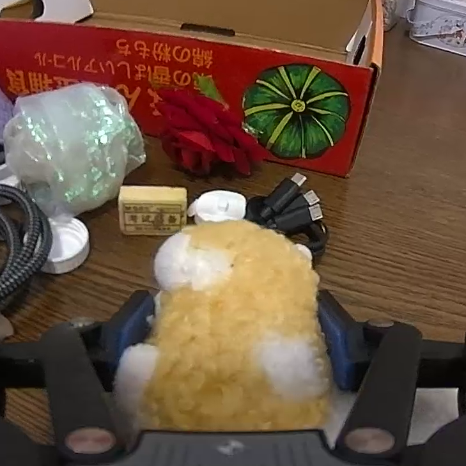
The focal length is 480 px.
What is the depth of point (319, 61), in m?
0.236
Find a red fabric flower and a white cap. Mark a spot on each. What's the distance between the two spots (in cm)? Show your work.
Red fabric flower: pixel (208, 140), depth ≈ 24.1 cm
White cap: pixel (217, 206), depth ≈ 22.9 cm
Gap across the image ≈ 3.3 cm
Depth gap = 24.1 - 22.9 = 1.2 cm
Straight-line distance = √(gap across the image² + depth gap²) = √(3.3² + 1.2²) = 3.5 cm
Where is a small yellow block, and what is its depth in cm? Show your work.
Pixel: (151, 209)
Edge pixels: (118, 210), (187, 212)
Apparent size = √((187 - 118)² + (212 - 210)²) = 69 px
Actual size ≈ 3.2 cm
Depth = focal length × actual size / apparent size = 480 × 3.2 / 69 = 22.3 cm
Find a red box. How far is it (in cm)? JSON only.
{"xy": [167, 79], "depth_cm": 26.7}
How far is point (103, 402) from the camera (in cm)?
6.7
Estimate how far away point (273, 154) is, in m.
0.277
